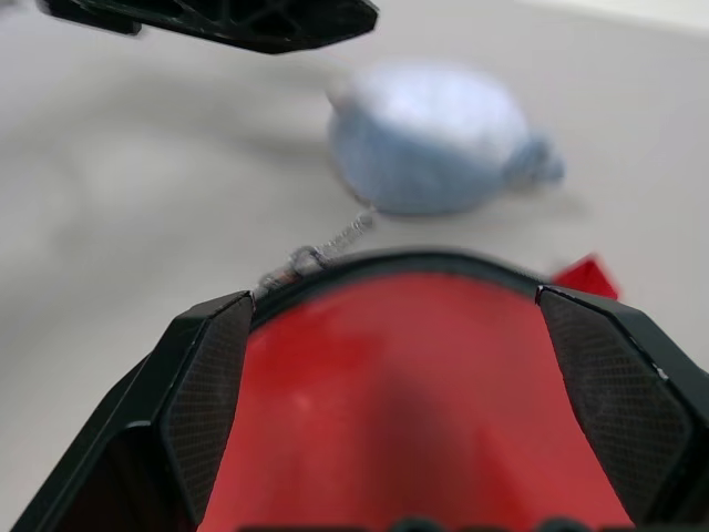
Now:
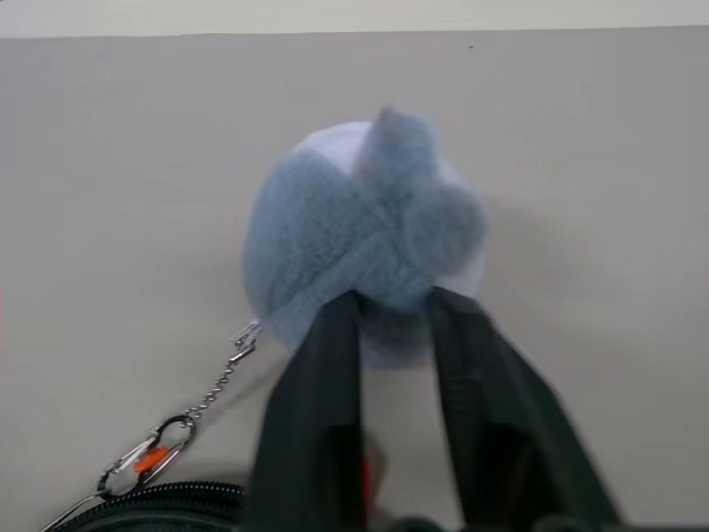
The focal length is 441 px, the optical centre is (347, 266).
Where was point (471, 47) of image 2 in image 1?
out of view
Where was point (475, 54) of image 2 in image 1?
out of view
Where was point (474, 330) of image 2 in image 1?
on the gripper
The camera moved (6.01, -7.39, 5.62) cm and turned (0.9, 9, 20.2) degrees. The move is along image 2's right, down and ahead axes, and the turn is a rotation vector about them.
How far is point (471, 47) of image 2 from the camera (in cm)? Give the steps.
Same point in image 1: out of view, so can't triangulate
Depth by eye ≈ 26.9 cm
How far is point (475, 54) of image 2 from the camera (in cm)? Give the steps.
Same point in image 1: out of view, so can't triangulate
Depth by eye ≈ 26.2 cm
